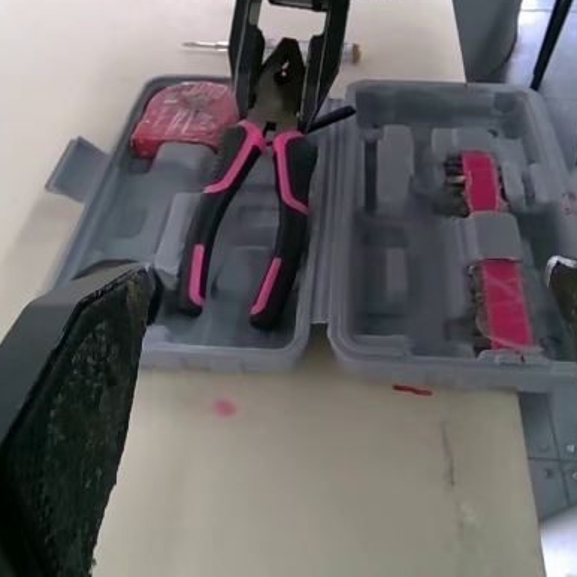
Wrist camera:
Question: How broad is the red insert seen at <510, 331>?
a: 17mm b: 70mm c: 34mm
Answer: a

Question: Please report the distance between the lens and the red insert seen at <510, 331>.
a: 230mm b: 357mm c: 148mm
Answer: a

